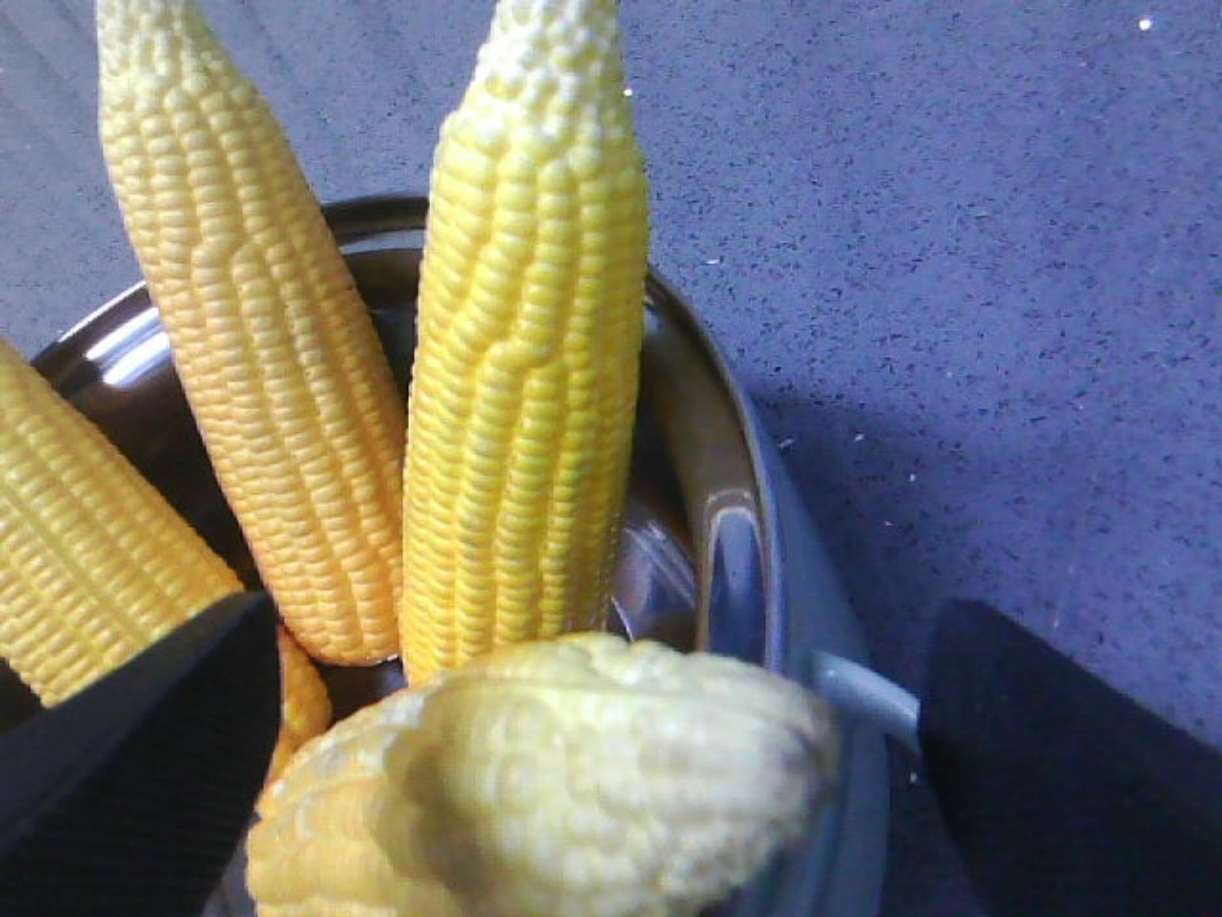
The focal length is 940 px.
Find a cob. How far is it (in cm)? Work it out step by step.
Pixel: (531, 272)
Endpoints: (419, 334), (638, 351)
Size in the image = √((638 − 419)² + (351 − 334)²) = 220 px
Real size ≈ 4.3 cm
Distance = focal length × real size / size in the image = 940 × 4.3 / 220 = 18.4 cm
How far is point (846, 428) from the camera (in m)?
0.34
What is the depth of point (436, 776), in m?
0.13
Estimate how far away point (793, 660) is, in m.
0.16
